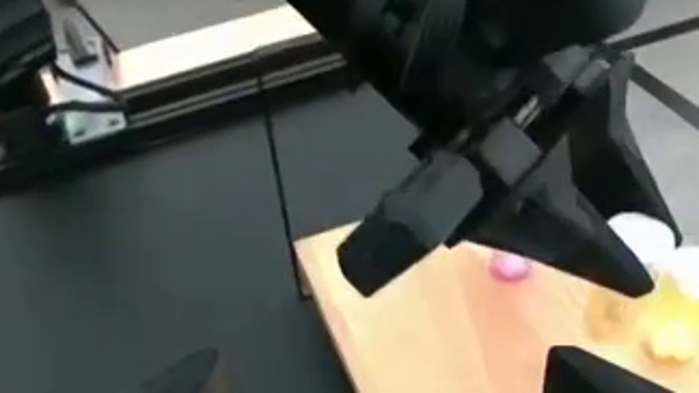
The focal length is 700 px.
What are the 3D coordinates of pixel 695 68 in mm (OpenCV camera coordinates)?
(1062, -390, 2226)

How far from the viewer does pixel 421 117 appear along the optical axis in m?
0.276

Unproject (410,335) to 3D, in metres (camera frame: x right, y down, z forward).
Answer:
(0.034, 0.078, 0.388)

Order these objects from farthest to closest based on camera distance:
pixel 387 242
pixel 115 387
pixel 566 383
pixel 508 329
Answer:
pixel 115 387
pixel 508 329
pixel 387 242
pixel 566 383

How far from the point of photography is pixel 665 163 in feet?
6.200

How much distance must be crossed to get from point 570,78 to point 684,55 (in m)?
2.252

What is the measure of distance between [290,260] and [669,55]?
84.16 inches

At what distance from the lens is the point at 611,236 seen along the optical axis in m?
0.268

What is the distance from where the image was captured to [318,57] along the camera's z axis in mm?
684

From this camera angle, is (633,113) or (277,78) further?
(633,113)

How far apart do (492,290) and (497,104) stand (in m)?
0.176

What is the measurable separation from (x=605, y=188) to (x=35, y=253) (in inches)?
16.55

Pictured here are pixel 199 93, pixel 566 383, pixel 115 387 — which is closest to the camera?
pixel 566 383

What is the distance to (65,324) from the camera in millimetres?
468

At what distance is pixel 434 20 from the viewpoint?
0.255 meters

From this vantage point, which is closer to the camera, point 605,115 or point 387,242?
point 387,242

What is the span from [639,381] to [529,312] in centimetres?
31.3

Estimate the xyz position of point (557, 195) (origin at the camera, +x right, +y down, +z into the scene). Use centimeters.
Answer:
(7.5, 0.0, 25.6)

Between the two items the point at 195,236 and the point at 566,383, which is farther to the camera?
the point at 195,236

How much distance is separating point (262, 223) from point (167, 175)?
110 millimetres

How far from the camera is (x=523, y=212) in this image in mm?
268

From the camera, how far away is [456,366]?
37.1 centimetres

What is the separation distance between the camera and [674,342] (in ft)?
1.181
